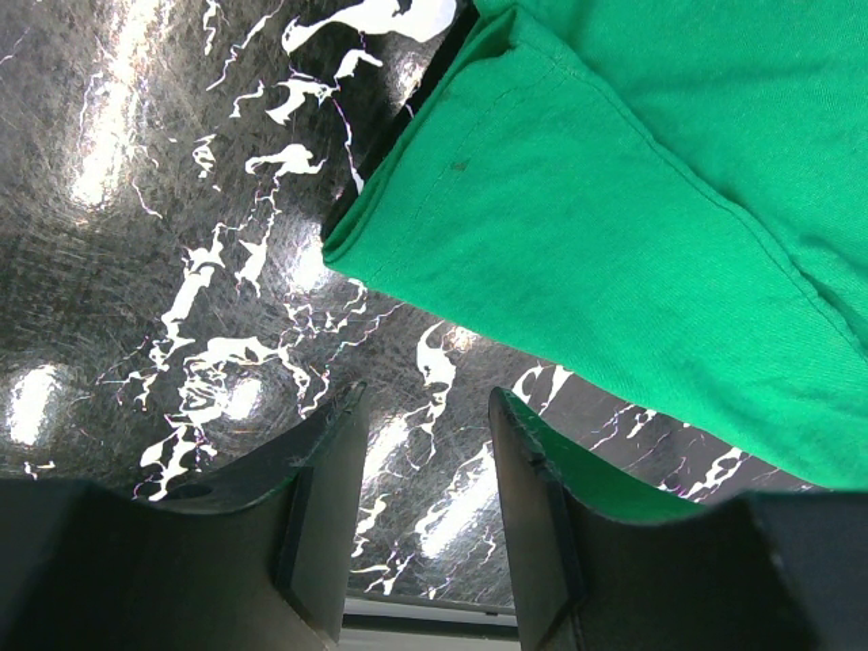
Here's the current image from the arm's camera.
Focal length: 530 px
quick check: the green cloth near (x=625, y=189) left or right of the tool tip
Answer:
Right
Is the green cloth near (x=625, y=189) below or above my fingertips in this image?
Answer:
Above
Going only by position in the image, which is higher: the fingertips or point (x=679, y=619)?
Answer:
The fingertips
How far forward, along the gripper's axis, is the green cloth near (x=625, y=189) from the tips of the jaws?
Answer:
8.2 centimeters
